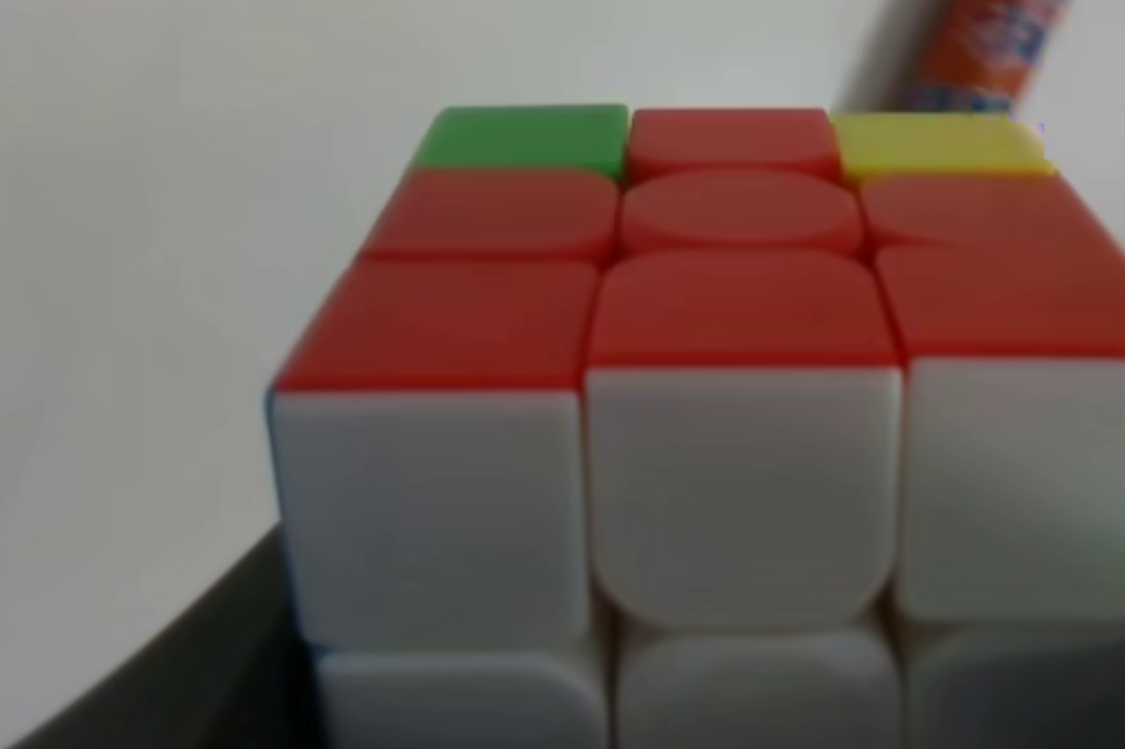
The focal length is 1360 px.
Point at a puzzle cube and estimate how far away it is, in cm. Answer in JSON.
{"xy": [803, 700], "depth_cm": 8.4}
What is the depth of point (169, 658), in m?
0.08
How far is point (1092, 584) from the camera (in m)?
0.08
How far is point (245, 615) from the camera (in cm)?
8.1
